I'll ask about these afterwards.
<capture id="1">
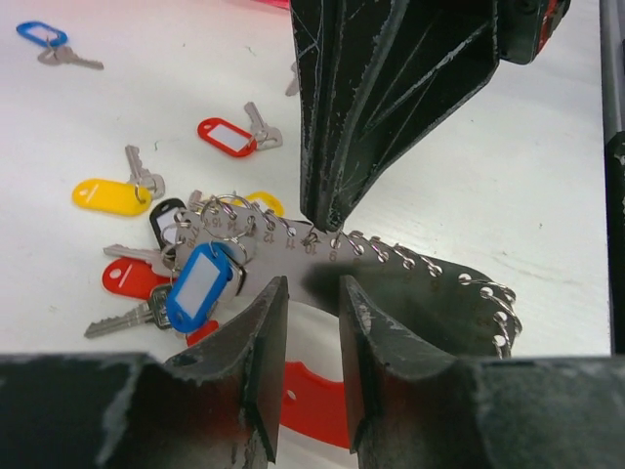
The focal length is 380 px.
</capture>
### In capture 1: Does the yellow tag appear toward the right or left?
left

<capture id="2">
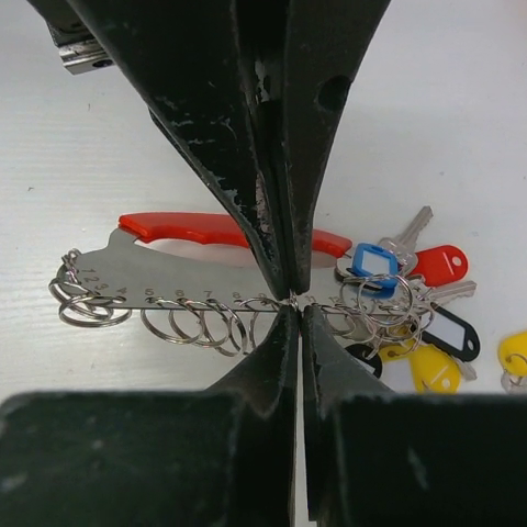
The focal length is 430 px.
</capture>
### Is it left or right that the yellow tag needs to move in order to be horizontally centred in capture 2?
left

